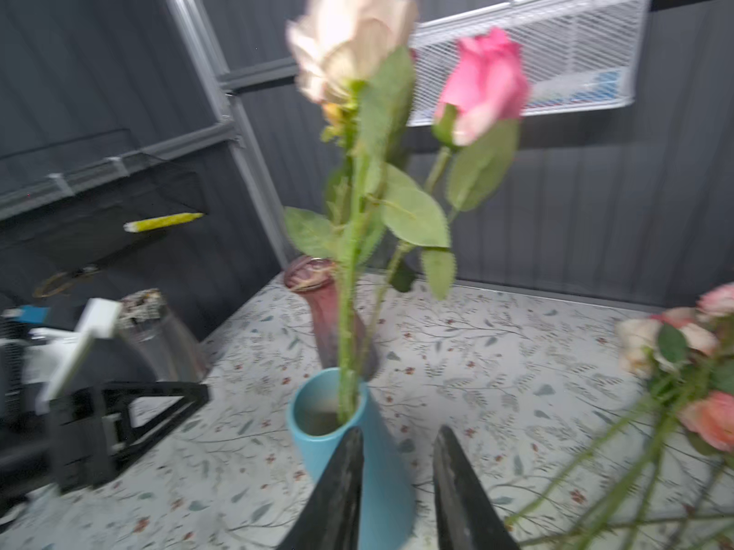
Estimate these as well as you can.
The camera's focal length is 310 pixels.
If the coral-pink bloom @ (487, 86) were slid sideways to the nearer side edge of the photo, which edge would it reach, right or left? right
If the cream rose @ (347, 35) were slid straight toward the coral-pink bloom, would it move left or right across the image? right
